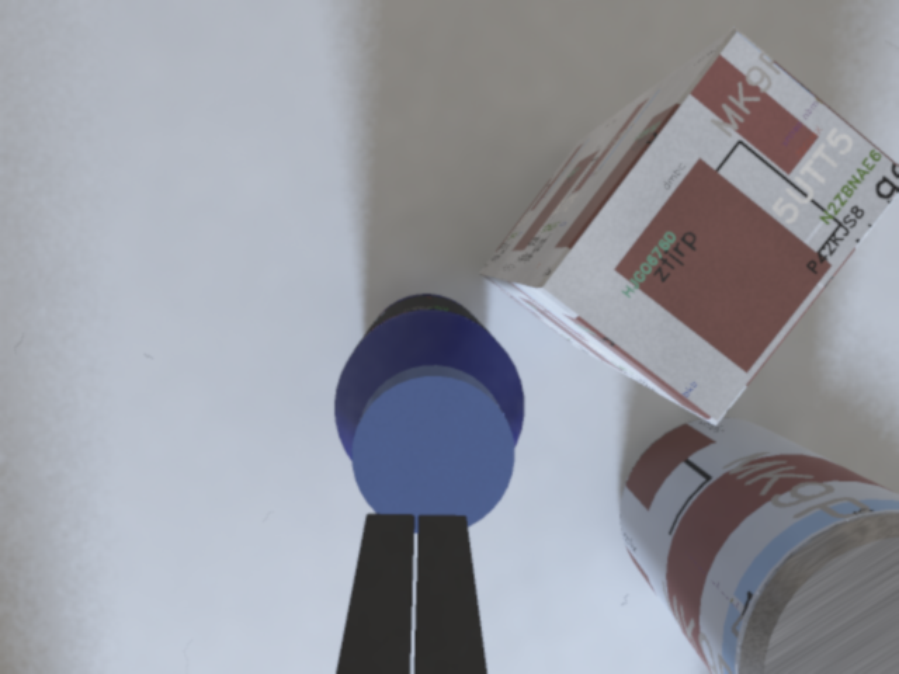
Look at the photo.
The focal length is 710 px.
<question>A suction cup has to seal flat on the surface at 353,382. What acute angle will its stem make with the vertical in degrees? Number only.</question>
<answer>70</answer>
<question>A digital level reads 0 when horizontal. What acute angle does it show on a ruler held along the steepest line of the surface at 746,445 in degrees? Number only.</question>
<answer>90</answer>
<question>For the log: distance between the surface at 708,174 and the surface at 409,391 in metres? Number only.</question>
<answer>0.07</answer>
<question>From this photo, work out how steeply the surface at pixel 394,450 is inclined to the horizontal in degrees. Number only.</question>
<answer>0</answer>
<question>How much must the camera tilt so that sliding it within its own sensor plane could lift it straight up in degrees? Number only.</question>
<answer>83</answer>
